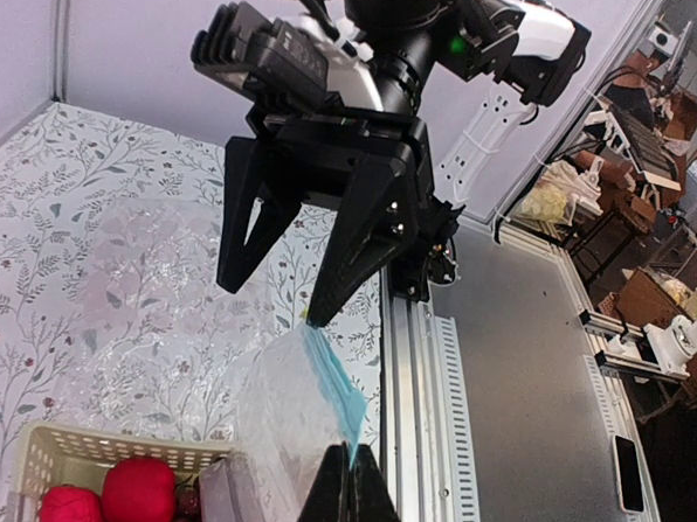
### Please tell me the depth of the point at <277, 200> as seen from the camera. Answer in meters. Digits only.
0.224

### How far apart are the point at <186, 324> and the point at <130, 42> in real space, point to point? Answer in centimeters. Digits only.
57.0

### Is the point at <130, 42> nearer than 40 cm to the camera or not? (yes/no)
No.

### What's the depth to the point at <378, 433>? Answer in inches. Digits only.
17.5

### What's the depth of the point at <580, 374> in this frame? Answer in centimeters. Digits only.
66.3

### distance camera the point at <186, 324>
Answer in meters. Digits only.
0.448

